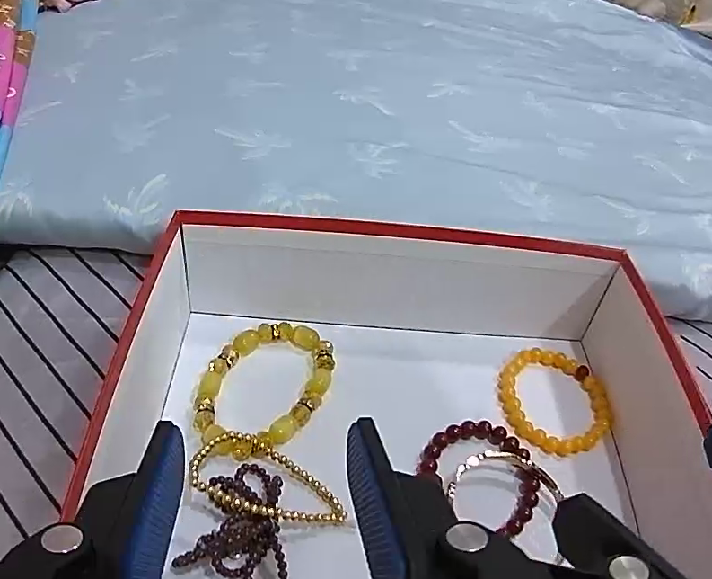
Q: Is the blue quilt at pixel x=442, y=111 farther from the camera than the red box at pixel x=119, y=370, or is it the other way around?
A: The blue quilt is deeper.
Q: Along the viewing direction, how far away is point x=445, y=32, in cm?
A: 62.3 cm or so.
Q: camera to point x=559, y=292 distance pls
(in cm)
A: Roughly 28.0 cm from the viewpoint.
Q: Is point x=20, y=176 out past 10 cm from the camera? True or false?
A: True
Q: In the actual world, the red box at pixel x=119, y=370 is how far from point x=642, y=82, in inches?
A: My estimate is 28.6 in.
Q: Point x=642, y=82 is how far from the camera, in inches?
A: 25.0 in from the camera.
